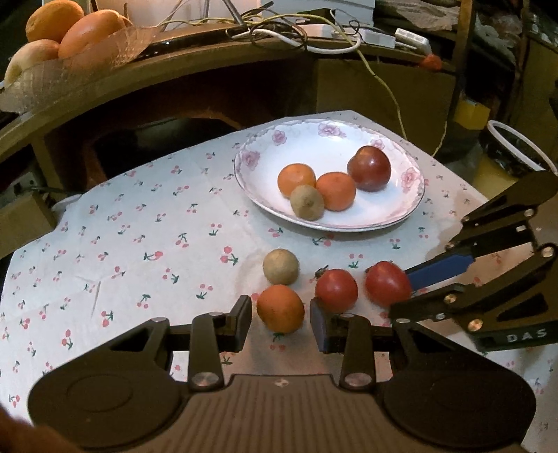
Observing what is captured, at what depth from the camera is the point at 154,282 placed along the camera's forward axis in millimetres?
183

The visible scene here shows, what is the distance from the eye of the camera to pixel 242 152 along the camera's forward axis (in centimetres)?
24.0

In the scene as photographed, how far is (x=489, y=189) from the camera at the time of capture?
525mm

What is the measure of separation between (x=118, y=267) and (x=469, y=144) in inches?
43.41

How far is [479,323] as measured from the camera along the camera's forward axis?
87 millimetres

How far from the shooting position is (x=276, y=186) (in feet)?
0.790

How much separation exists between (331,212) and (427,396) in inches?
7.33

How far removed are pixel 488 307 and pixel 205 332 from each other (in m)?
0.127

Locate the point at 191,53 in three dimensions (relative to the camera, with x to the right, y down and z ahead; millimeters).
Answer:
(-100, -210, 222)

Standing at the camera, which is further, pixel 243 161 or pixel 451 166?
pixel 451 166

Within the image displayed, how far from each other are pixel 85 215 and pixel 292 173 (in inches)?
9.16

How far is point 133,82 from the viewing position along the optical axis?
0.205 m

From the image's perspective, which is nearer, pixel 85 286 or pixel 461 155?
pixel 85 286

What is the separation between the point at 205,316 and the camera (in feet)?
0.343

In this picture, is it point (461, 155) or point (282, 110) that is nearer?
point (282, 110)

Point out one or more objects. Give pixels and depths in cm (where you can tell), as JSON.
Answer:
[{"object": "brown fruit", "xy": [280, 266], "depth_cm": 17.3}, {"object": "dark red apple", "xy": [369, 168], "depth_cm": 21.8}, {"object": "plate", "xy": [413, 194], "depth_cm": 20.7}, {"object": "dark desk", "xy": [168, 67], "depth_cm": 21.8}, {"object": "fruit bowl", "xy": [70, 61]}]

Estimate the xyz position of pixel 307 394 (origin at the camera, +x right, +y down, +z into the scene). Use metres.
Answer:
(0.006, 0.034, 0.051)

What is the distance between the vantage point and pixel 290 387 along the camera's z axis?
53 millimetres
